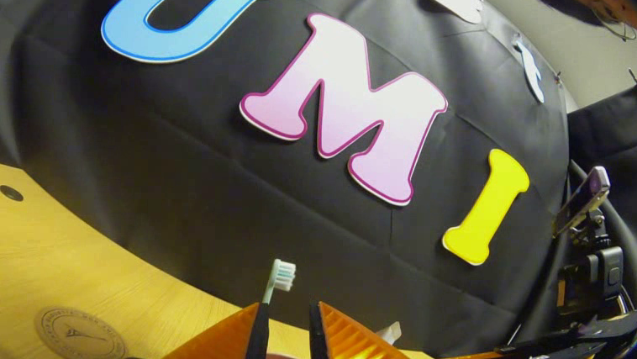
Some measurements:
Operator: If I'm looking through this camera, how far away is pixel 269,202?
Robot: 43.2 cm.
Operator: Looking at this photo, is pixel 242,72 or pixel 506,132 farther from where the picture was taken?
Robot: Pixel 506,132.
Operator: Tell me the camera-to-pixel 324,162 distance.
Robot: 45.3 cm.
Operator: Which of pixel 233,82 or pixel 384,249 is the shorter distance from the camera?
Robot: Pixel 233,82.
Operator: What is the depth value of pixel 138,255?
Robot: 38.7 cm.
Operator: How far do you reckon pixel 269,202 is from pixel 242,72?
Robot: 25.4 cm.
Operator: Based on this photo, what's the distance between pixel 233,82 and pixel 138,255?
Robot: 38.6 cm.
